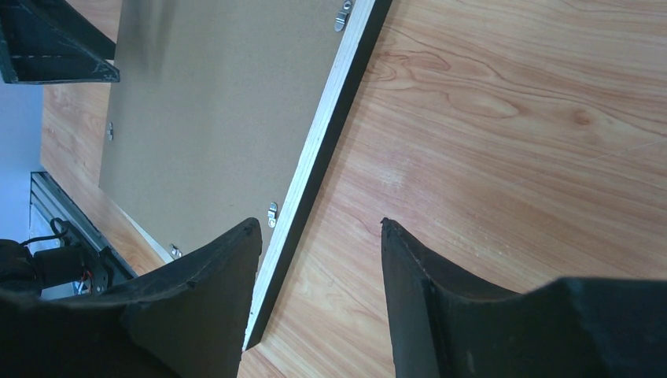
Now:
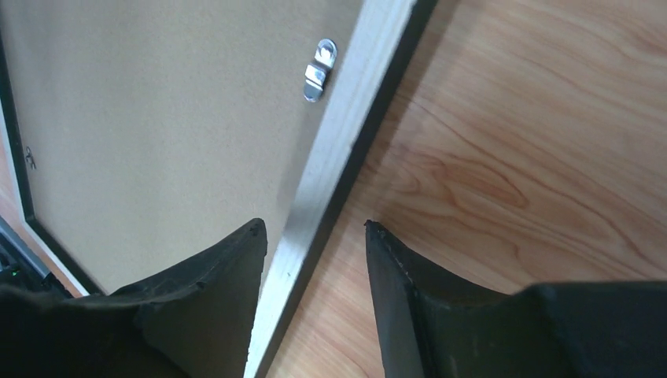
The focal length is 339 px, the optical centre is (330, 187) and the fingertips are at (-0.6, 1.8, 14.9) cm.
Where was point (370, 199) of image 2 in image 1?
[369, 90]
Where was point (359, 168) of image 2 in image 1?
[362, 73]
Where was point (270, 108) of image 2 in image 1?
[313, 42]
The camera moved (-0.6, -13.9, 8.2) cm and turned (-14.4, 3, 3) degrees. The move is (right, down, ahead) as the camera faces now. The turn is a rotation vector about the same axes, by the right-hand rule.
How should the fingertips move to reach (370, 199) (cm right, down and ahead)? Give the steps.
Match in image 1: (369, 90)
Lens distortion: small
With the camera's turn undone = (369, 90) rotated by (14.4, -3, -3) degrees = (346, -13)
Shift in y = -13 - 199 = -212 px
Pixels from centre = -13 - 187 = -200 px
Depth = (focal length × move down - pixels from centre × move ahead) / shift = (339 × (-13.9) - (-200) × 8.2) / (-212) = (-4712.1 - (-1640)) / (-212) = -3072.1 / (-212) = 14.5 cm
Right of the camera = (x - centre x) × depth / focal length = (370 - 330) × 14.5 / 339 = 1.7 cm
Down from the camera = (y - centre y) × depth / focal length = (199 - 187) × 14.5 / 339 = 0.5 cm
Offset = (right, down, depth) - fingertips = (1.7, 0.5, 14.5) - (-0.6, 1.8, 14.9) = (2.3, -1.3, -0.4) cm
Between the fingers? maybe
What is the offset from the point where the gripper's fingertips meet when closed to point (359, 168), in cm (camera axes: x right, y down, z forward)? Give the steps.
Match in image 1: (362, 73)
Lens distortion: small
With the camera's turn undone = (362, 73) rotated by (14.4, -3, -3) degrees = (338, -34)
Shift in y = -34 - 168 = -202 px
Pixels from centre = -34 - 187 = -221 px
Depth = (focal length × move down - pixels from centre × move ahead) / shift = (339 × (-13.9) - (-221) × 8.2) / (-202) = (-4712.1 - (-1812.2)) / (-202) = -2899.9 / (-202) = 14.4 cm
Right of the camera = (x - centre x) × depth / focal length = (359 - 330) × 14.4 / 339 = 1.2 cm
Down from the camera = (y - centre y) × depth / focal length = (168 - 187) × 14.4 / 339 = -0.8 cm
Offset = (right, down, depth) - fingertips = (1.2, -0.8, 14.4) - (-0.6, 1.8, 14.9) = (1.8, -2.6, -0.5) cm
Between the fingers? no
